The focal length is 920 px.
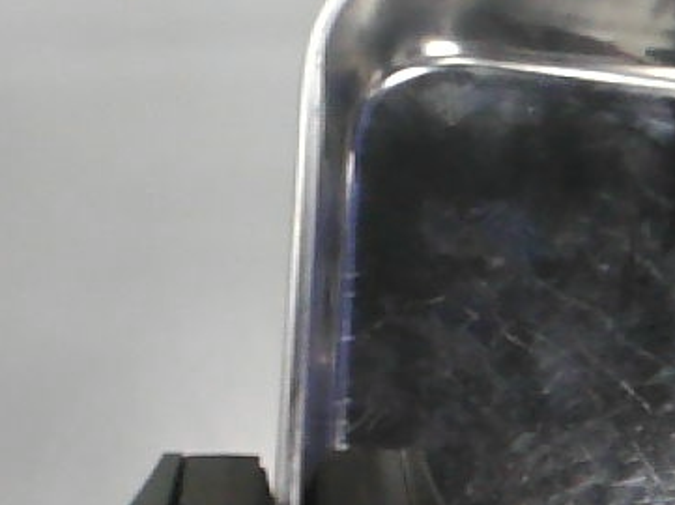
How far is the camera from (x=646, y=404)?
0.165 metres

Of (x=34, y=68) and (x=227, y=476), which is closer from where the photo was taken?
(x=227, y=476)

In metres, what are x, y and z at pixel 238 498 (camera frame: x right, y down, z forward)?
(-0.012, 0.029, 0.108)

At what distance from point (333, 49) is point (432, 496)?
0.410 ft

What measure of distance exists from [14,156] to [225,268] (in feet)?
1.293

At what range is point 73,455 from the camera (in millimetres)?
1185

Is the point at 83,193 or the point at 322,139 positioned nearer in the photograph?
the point at 322,139

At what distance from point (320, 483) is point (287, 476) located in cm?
1.3

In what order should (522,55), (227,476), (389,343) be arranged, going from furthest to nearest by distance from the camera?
(522,55) → (389,343) → (227,476)

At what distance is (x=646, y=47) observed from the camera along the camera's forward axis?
0.737ft

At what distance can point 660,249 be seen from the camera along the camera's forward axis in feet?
0.616

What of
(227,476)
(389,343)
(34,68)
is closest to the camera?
(227,476)

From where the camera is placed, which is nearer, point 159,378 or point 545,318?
point 545,318

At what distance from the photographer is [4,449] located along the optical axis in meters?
1.158

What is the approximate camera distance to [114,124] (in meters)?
1.556

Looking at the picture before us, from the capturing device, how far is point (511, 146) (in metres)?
0.205

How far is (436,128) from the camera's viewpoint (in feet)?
0.673

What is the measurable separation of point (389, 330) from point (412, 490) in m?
0.058

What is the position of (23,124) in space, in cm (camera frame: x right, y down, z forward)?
(-53.4, -21.8, 153.6)

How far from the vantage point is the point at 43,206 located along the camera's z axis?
138.7 cm

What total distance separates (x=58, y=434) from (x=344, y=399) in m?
1.114

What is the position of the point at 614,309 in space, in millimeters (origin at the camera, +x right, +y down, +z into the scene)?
(50, 10, 173)

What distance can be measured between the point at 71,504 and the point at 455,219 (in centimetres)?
113.2
